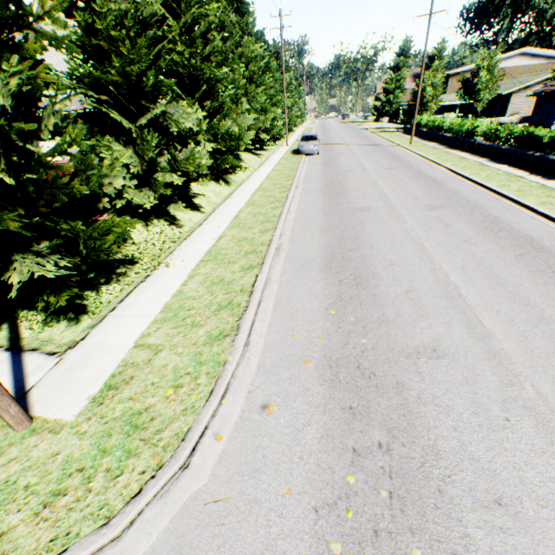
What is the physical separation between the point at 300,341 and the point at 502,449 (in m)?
3.04

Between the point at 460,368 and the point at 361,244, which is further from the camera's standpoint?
the point at 361,244

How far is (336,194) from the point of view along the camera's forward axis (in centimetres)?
1350

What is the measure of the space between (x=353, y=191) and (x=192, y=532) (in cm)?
1375

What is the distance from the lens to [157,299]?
6.54 metres

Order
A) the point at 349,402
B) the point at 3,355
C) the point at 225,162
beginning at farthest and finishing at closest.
the point at 225,162 → the point at 3,355 → the point at 349,402

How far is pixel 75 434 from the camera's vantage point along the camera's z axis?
3.79m

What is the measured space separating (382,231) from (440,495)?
7.57m

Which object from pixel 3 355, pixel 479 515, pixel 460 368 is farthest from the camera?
pixel 3 355

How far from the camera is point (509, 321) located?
517 cm

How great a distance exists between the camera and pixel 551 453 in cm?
324

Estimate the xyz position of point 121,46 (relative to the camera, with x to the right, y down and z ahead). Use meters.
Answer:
(-4.17, -6.20, 7.44)

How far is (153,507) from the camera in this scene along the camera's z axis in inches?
121

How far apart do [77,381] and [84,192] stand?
381cm

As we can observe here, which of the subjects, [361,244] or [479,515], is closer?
[479,515]

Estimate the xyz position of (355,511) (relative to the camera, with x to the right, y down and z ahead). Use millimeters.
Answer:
(824, 2453, 2912)

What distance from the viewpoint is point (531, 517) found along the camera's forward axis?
2.77 metres

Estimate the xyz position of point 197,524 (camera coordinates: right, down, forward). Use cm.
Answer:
(-84, 260, 292)

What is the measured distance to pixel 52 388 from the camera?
451cm

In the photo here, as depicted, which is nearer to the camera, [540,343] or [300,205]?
[540,343]

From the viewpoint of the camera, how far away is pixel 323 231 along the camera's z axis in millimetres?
9656

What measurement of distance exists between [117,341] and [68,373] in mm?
889

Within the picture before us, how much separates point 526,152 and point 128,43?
18.8 metres
